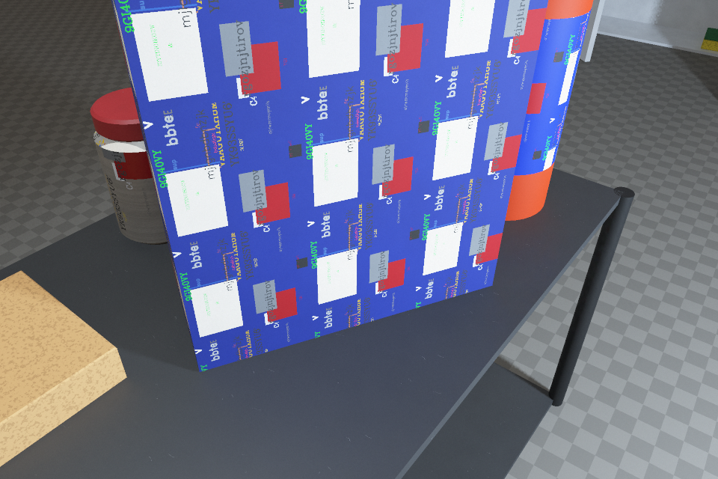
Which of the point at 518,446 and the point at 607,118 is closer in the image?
the point at 518,446

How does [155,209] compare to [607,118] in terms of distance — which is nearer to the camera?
[155,209]

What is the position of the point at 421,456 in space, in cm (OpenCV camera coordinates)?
(6.1, 21.3, 58.1)

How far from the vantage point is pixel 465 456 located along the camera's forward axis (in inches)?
22.89

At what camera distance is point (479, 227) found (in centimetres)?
35.2

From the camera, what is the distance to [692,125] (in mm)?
1191

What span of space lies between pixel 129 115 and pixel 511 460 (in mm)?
466

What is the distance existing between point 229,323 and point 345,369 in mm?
70

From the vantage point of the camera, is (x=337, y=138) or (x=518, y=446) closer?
(x=337, y=138)

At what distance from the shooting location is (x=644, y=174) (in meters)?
1.036

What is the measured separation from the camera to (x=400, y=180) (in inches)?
12.10

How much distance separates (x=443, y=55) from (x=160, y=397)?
0.228 meters

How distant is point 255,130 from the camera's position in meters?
0.259

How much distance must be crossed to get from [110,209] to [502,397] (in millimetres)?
657

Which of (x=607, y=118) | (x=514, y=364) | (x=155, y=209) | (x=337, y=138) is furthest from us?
(x=607, y=118)

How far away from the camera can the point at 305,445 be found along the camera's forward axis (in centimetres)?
29.3

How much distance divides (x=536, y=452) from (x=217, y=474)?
1.354ft

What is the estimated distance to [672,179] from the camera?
1021 millimetres

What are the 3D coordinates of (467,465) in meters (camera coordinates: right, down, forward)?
(0.106, 0.219, 0.574)

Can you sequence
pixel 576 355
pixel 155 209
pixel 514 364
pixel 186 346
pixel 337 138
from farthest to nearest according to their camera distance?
pixel 514 364 > pixel 576 355 > pixel 155 209 > pixel 186 346 > pixel 337 138

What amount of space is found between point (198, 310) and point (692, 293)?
0.719 metres

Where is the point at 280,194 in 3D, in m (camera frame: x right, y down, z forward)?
(-0.037, -0.022, 0.283)

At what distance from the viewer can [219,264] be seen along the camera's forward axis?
29.2cm
